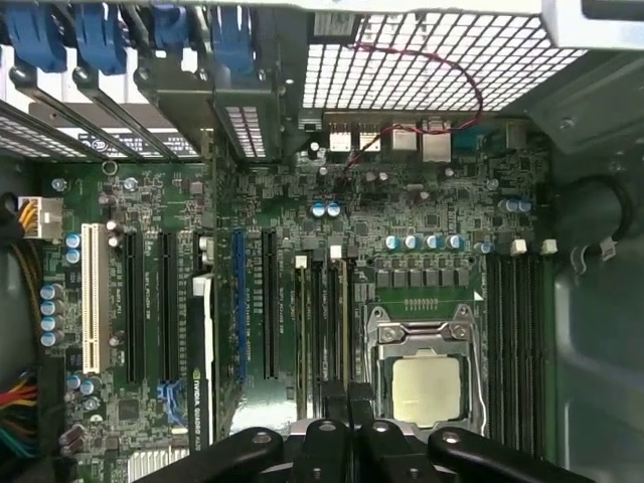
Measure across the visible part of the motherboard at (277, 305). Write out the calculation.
Physical size ≈ 28.5 cm
Edge pixels: (51, 326), (516, 283)
Size in the image = √((516 - 51)² + (326 - 283)²) = 467 px
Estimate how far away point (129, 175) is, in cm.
24.2
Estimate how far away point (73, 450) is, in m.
0.230
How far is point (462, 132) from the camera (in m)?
0.244
